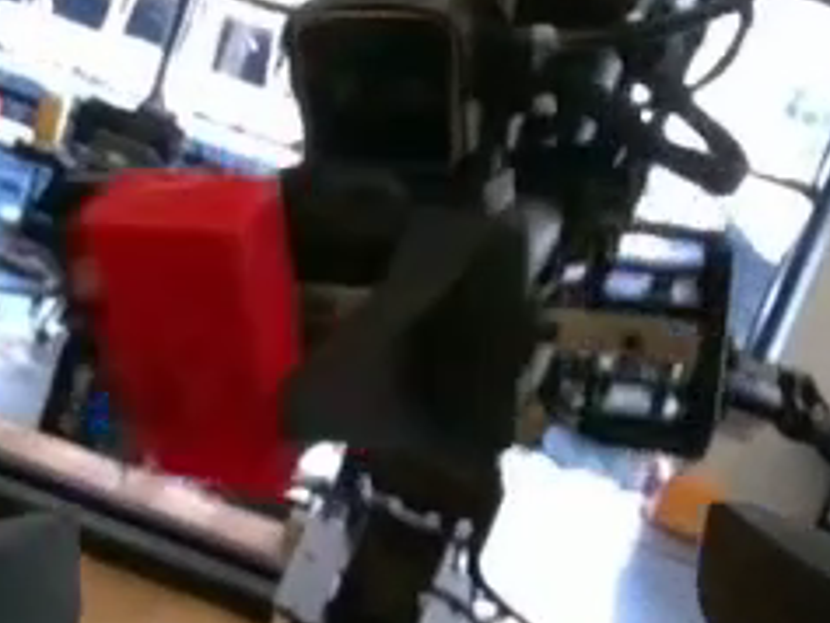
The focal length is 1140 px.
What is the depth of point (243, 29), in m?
4.439
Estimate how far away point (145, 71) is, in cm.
450.0
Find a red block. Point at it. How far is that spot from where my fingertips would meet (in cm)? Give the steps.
Where the fingertips would meet: at (393, 559), depth: about 11.0 cm
Red block: at (180, 232), depth: about 19.9 cm
Forward = object depth - fingertip depth = 19.9 - 11.0 = 8.9 cm
Right of the fingertips: about -2.9 cm
Down from the fingertips: about -4.2 cm
Distance = sqrt(forward^2 + right^2 + down^2) = sqrt(8.9^2 + (-2.9)^2 + (-4.2)^2) = 10.3 cm
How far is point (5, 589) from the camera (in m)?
0.088
